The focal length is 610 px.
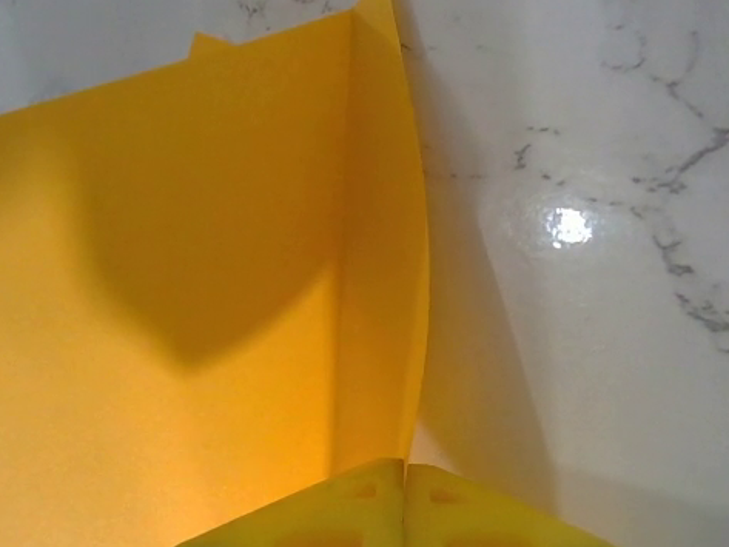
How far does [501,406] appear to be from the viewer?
0.287 feet

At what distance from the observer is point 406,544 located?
0.218 feet

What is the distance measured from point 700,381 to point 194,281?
0.073 meters

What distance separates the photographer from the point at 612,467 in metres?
0.075

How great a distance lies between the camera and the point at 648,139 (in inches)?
2.69

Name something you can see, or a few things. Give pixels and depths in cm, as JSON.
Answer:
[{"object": "plane", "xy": [141, 319], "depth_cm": 9.6}]

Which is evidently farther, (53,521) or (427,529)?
(53,521)

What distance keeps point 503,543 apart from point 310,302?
0.171 ft

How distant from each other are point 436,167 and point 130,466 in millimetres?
70

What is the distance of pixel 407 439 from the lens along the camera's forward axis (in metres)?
0.099

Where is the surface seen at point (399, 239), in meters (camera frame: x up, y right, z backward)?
(0.005, 0.006, -0.096)

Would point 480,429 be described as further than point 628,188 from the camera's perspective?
Yes

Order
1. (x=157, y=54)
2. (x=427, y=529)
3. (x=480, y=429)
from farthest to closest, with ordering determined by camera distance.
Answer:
(x=157, y=54), (x=480, y=429), (x=427, y=529)

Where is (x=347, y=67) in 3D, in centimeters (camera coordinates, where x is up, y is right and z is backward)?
(3.4, -0.3, -10.0)

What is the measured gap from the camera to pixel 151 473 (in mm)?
104

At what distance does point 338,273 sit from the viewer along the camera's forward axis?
107 millimetres

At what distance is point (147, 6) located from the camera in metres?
0.167

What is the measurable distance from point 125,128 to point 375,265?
0.139 feet
